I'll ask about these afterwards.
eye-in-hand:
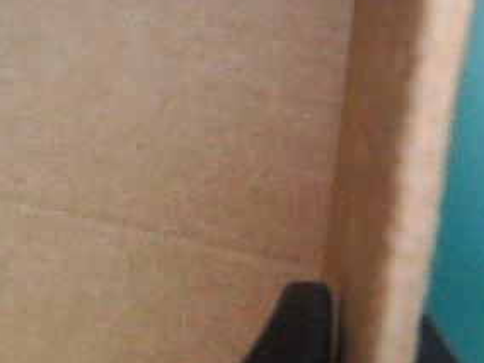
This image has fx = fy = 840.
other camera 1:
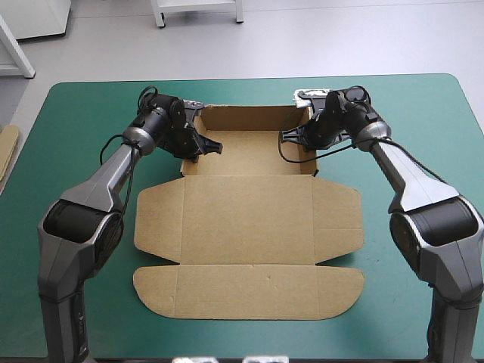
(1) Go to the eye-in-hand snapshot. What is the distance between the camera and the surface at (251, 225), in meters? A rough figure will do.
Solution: 0.19m.
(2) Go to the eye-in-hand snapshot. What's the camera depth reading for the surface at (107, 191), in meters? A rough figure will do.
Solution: 0.19m.
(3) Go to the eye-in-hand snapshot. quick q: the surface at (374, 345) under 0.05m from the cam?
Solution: No.
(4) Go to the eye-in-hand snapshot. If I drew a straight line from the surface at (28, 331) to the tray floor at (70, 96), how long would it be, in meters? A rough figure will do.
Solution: 0.05m.
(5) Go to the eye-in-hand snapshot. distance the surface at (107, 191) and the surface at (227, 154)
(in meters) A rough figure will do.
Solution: 0.03m.
